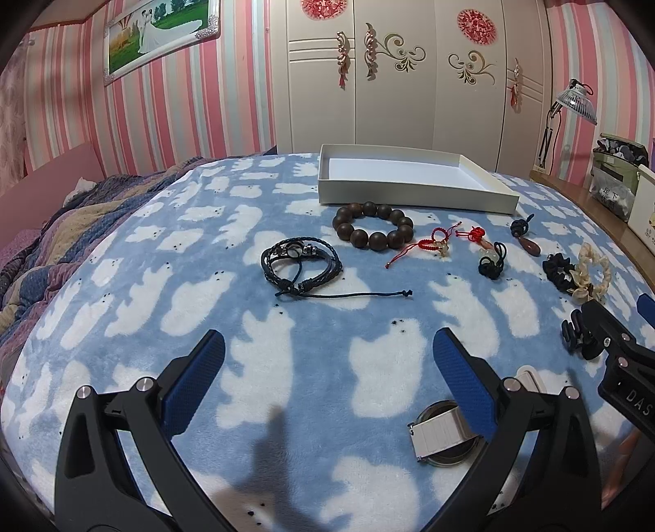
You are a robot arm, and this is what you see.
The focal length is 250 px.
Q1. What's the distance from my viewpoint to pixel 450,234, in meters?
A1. 0.283

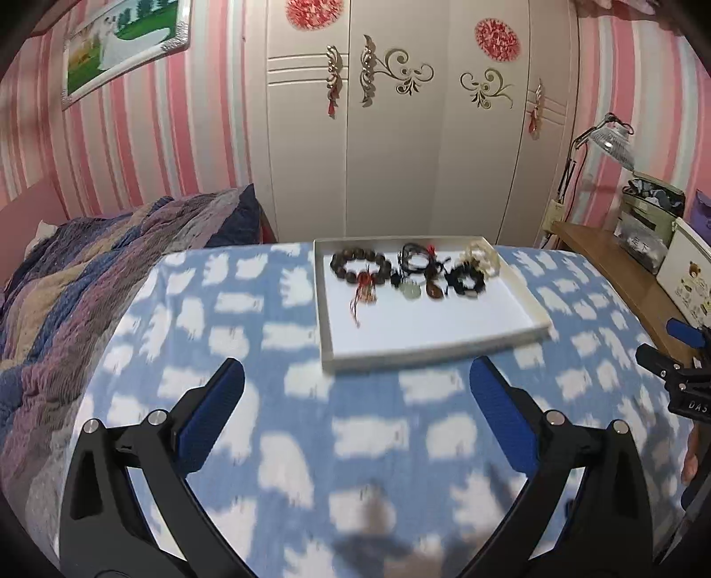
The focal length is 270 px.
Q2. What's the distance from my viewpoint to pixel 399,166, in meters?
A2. 1.073

